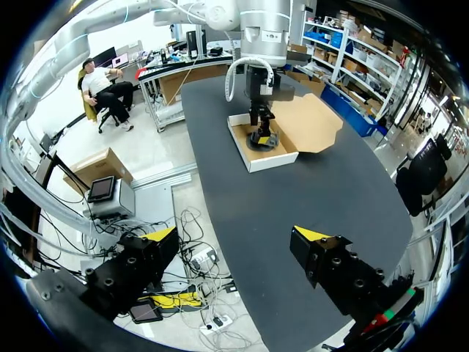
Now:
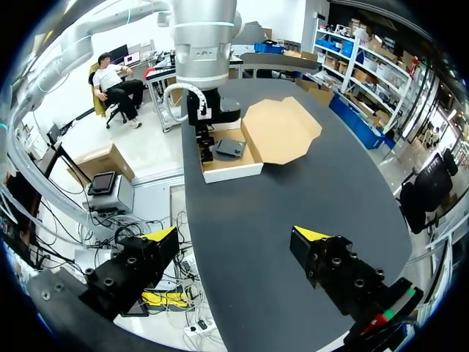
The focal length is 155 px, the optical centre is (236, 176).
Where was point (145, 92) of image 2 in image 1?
[135, 93]
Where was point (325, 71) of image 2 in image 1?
[314, 62]
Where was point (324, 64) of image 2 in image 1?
[313, 56]
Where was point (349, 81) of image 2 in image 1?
[339, 71]
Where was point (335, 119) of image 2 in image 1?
[333, 110]
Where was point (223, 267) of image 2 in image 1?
[253, 257]
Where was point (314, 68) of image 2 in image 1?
[304, 60]
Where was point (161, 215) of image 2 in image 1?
[165, 215]
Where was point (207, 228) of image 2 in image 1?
[231, 222]
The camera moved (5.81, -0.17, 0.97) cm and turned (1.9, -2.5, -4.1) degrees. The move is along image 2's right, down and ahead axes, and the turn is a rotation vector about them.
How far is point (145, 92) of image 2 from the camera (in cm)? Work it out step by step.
In image 1: (135, 93)
Lens distortion: too large to triangulate
Depth by eye: about 252.7 cm
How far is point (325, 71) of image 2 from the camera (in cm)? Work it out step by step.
In image 1: (314, 62)
Lens distortion: too large to triangulate
Depth by eye: about 258.1 cm
